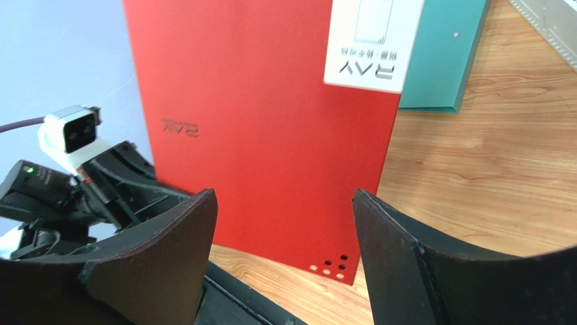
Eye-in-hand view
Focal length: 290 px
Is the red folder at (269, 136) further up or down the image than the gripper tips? Up.
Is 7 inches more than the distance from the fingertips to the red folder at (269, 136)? Yes.
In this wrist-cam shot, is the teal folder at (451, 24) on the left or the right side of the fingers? right
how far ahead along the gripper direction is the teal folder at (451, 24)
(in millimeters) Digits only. 329
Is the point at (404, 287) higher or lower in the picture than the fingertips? Lower.
